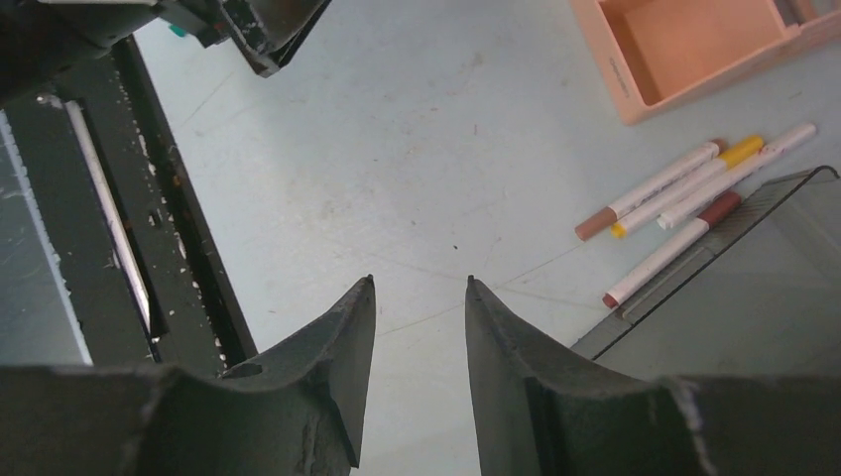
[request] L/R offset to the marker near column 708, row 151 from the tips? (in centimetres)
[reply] Right 21.1 centimetres.
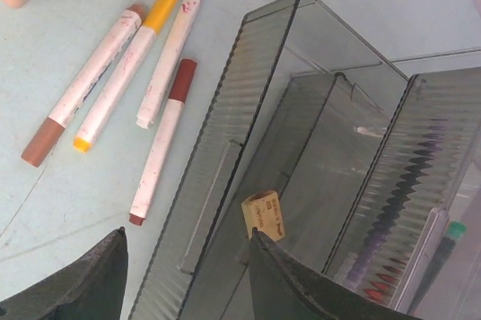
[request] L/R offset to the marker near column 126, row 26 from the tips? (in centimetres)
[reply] Left 4.0 centimetres.
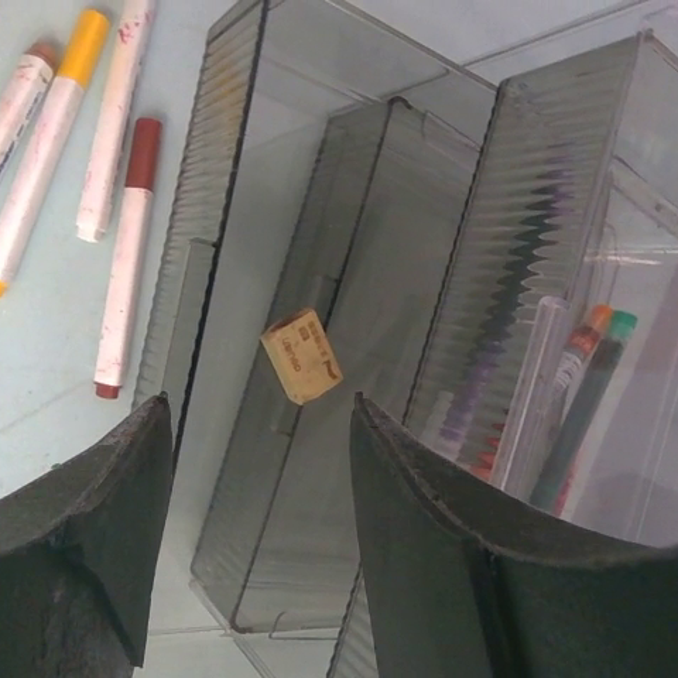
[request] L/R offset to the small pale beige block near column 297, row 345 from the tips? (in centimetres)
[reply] Right 1.4 centimetres.
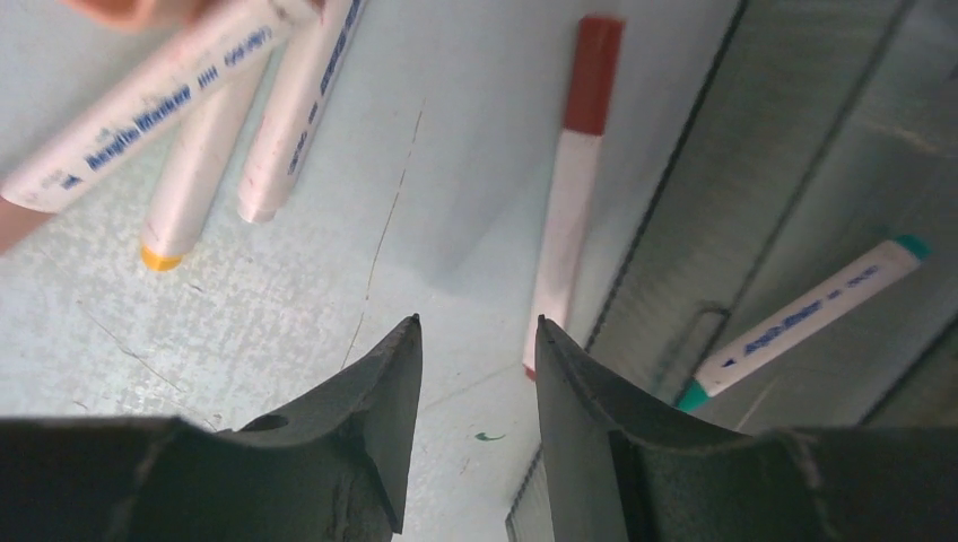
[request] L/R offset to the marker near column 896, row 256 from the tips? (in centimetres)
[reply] Right 15.1 centimetres.
